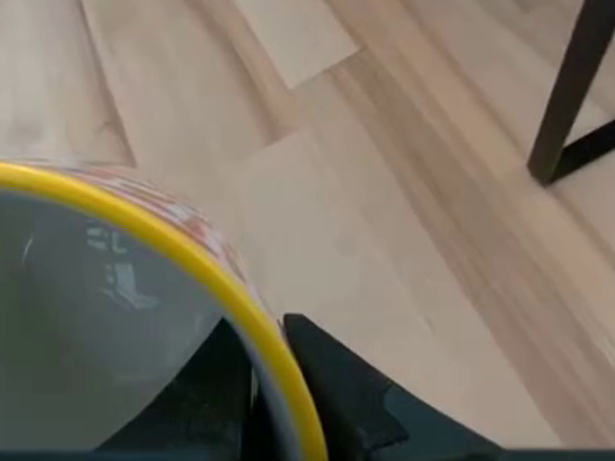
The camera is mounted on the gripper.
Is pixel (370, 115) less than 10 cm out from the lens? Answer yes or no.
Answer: No
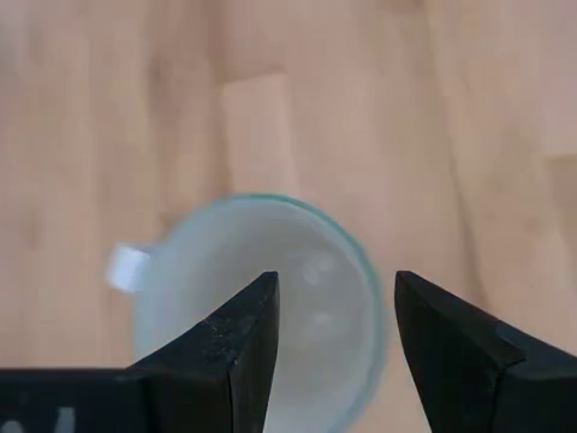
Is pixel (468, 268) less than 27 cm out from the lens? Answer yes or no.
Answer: Yes
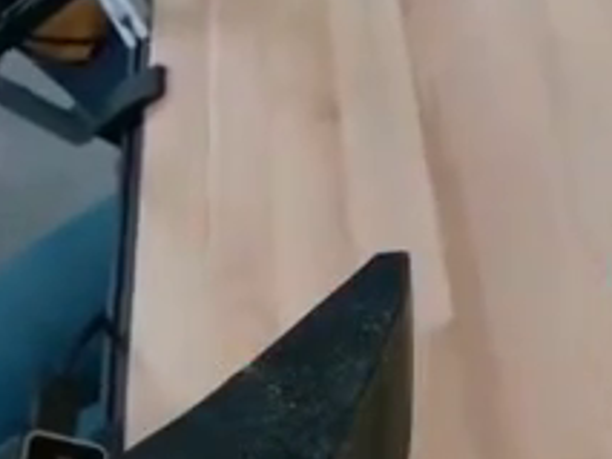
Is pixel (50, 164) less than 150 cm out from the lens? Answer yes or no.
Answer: No
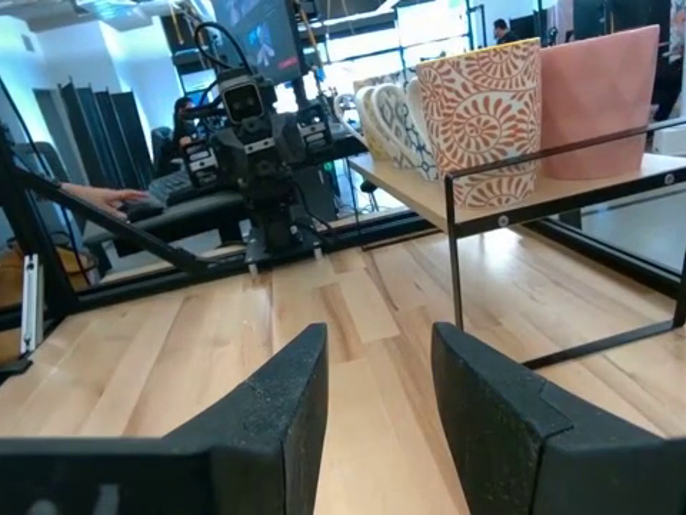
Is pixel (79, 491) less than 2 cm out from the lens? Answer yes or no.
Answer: No
